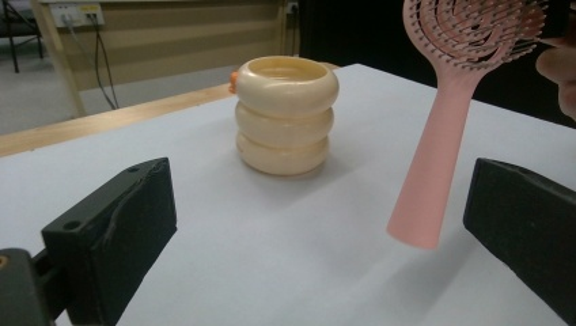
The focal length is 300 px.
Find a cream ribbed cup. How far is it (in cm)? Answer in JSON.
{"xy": [287, 84], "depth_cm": 25.6}
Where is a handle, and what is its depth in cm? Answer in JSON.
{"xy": [415, 224], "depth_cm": 17.8}
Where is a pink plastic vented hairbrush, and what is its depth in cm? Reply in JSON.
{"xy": [507, 23], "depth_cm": 15.4}
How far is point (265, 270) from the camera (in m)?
0.216
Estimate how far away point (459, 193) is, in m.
0.304
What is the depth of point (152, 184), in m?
0.079
